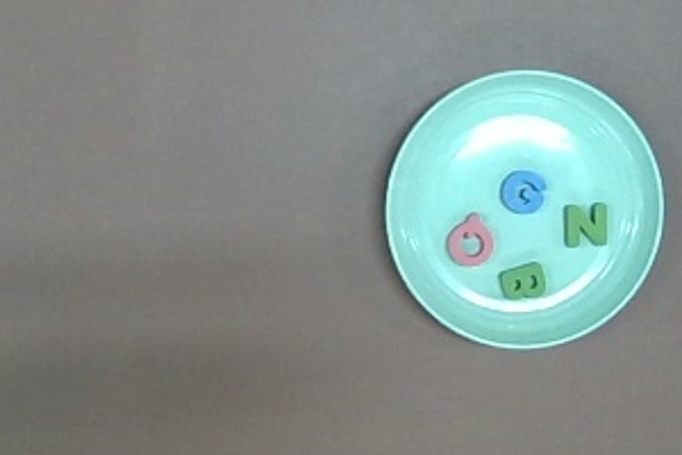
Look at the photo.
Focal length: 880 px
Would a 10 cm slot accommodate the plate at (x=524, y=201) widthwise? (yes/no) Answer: no
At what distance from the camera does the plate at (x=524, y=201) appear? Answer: 63.8 cm
